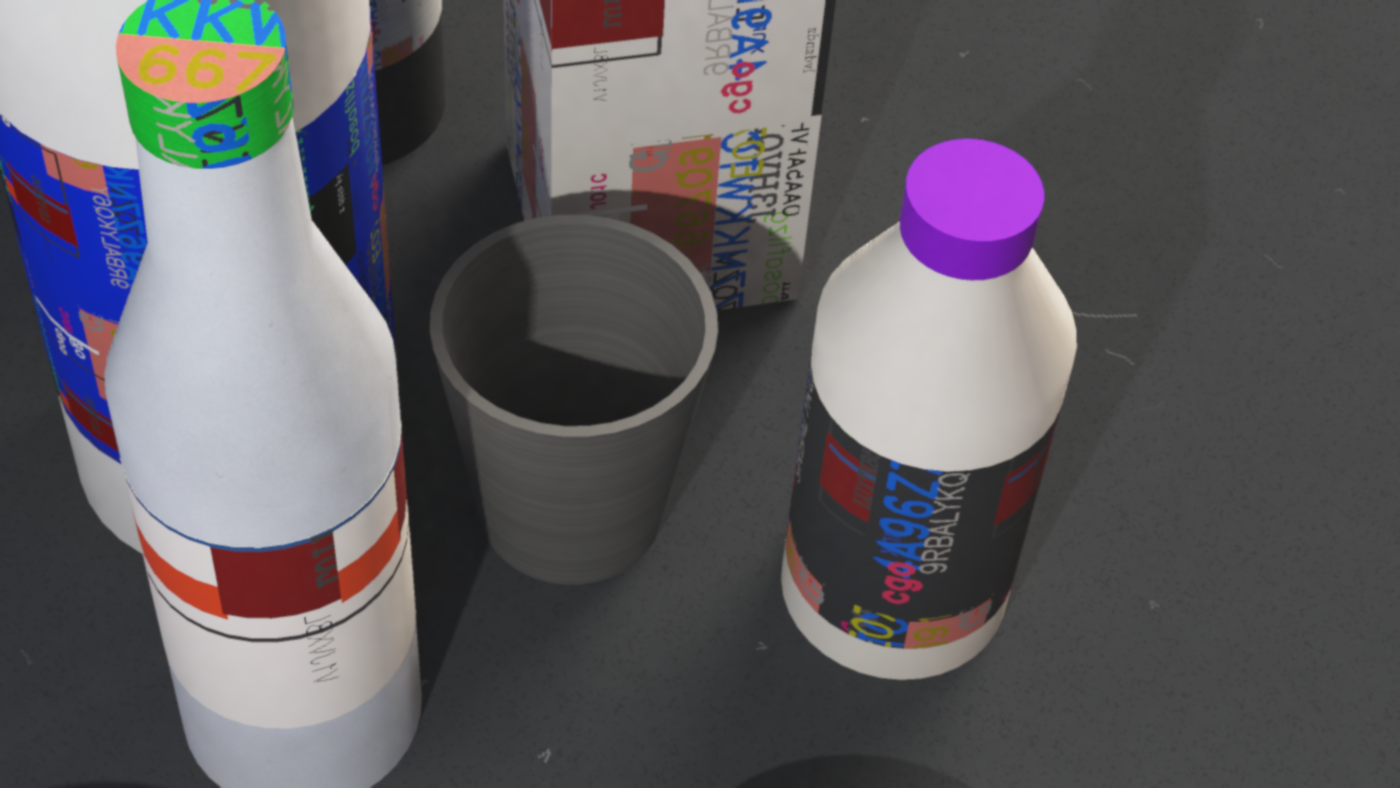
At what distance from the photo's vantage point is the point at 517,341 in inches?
25.02

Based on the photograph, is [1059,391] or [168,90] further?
[1059,391]

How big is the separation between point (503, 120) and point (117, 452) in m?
0.19

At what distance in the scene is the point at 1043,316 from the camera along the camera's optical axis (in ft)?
1.79

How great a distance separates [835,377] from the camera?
553 millimetres

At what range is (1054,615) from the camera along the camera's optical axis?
2.110ft

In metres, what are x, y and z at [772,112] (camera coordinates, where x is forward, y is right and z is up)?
(0.640, 0.019, 0.074)

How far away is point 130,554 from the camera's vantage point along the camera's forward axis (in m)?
0.64

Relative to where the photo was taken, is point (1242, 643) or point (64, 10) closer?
point (64, 10)

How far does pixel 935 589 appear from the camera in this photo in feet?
1.95

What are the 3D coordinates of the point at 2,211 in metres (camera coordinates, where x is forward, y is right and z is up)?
(0.711, -0.205, 0.054)

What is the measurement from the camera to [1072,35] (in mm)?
780

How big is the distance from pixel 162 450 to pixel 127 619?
153mm

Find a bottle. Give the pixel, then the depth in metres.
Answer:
[258, 423], 0.481 metres

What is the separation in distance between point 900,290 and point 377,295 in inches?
5.45

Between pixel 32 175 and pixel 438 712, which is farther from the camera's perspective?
pixel 438 712

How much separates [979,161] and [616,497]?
0.13 metres

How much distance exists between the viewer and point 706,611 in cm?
63.8
